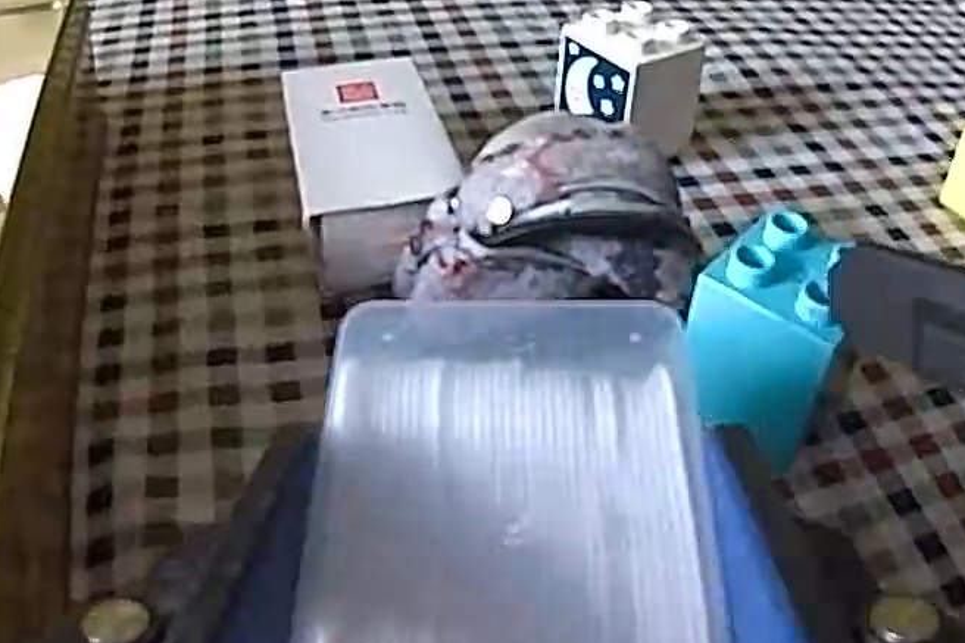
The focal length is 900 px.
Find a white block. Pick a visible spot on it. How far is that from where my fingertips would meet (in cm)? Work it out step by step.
Where the fingertips would meet: at (508, 455), depth ≈ 13.1 cm
White block: at (633, 77), depth ≈ 24.7 cm
Forward = object depth - fingertip depth = 24.7 - 13.1 = 11.6 cm
Right of the fingertips ≈ 3.5 cm
Down from the fingertips ≈ -7.5 cm
Total distance = √(forward² + right² + down²) = √(11.6² + 3.5² + (-7.5)²) = 14.2 cm
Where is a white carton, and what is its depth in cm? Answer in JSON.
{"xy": [368, 158], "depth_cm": 21.9}
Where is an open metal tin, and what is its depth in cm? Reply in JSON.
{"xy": [8, 246], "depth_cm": 14.5}
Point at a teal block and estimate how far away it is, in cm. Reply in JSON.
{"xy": [765, 320], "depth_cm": 16.6}
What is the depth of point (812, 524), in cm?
9.4
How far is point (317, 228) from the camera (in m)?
0.20
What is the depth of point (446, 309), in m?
0.13
